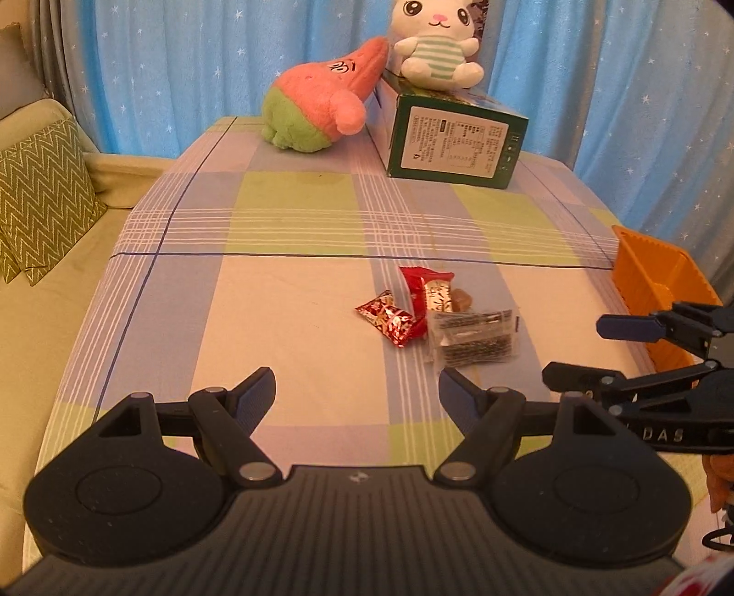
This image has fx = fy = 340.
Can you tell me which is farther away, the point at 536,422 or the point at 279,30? the point at 279,30
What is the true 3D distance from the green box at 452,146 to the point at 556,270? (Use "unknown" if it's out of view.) 8.9in
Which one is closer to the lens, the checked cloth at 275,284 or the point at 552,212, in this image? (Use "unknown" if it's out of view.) the checked cloth at 275,284
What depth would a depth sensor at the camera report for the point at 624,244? 13.3in
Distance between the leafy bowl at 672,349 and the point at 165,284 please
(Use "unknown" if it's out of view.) unknown
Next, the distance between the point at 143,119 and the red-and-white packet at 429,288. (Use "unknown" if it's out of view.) 45.0in
